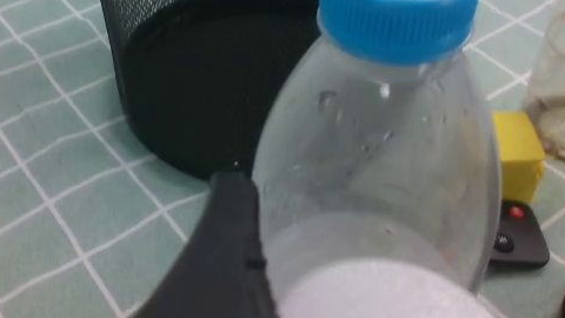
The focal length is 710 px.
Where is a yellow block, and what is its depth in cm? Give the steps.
Position in the image: (522, 153)
Opposite edges: (516, 110), (527, 202)
Span in pixels = √((527 − 516)² + (202 − 110)²) = 93 px
Physical span ≈ 4.7 cm
Depth = focal length × physical span ÷ span in pixels = 710 × 4.7 ÷ 93 = 35.9 cm
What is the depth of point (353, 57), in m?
0.149
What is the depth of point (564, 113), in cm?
38.4
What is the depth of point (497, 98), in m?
0.429
